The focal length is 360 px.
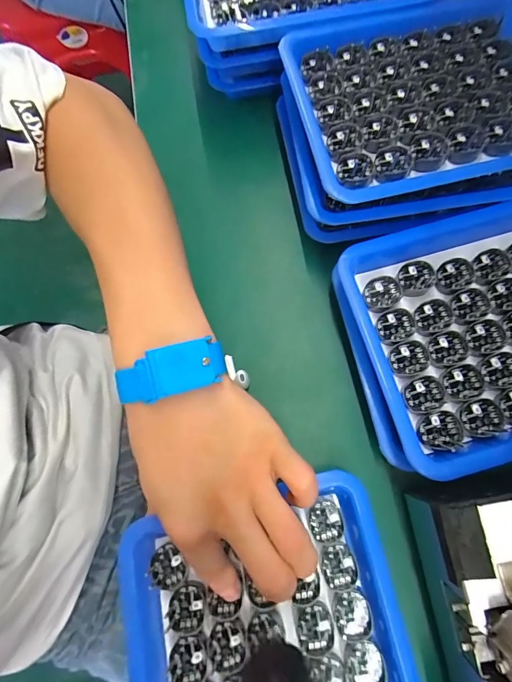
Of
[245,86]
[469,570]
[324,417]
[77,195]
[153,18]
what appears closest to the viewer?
[469,570]

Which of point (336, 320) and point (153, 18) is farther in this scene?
point (153, 18)

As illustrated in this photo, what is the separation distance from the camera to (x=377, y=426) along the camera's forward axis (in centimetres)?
26.4

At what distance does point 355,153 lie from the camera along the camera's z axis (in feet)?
0.89

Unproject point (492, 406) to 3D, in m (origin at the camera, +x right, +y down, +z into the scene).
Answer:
(0.163, 0.045, 0.241)

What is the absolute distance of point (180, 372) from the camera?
0.653 feet

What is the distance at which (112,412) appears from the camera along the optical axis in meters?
0.41

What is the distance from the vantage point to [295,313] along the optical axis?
1.088ft

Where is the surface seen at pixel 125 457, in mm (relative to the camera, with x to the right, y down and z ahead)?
(-139, 126, 409)

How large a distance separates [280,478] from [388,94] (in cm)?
29.8

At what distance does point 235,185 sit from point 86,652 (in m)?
0.50

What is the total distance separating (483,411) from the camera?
0.790 feet

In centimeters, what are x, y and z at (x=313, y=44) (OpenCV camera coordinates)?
(4.9, -24.4, 29.1)

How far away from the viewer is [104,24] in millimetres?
755

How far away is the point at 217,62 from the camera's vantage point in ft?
1.09

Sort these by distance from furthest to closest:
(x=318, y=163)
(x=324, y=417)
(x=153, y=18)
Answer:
(x=153, y=18) > (x=324, y=417) > (x=318, y=163)

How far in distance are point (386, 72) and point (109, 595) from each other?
0.56 m

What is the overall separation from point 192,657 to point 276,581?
0.11 metres

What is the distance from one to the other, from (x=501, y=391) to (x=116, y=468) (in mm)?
369

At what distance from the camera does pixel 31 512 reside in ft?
1.10

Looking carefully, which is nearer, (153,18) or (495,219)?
(495,219)

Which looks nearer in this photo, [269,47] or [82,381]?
[269,47]

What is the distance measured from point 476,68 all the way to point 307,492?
0.35 meters
